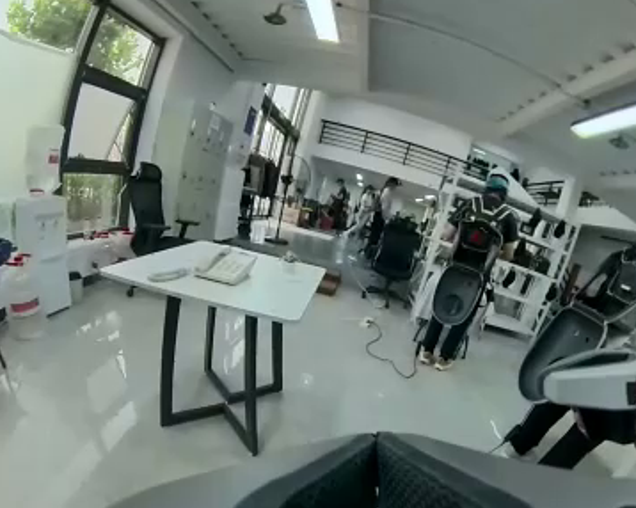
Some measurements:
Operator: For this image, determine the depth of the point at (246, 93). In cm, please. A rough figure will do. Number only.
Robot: 431
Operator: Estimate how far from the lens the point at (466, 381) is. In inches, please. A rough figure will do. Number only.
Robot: 73
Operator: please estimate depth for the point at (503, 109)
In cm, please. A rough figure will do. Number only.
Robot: 280
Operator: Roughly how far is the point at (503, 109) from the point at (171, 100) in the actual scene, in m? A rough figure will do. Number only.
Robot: 3.85
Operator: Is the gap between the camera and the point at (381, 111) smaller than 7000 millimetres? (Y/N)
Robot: Y.
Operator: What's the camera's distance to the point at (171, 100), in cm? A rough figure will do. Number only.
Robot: 275
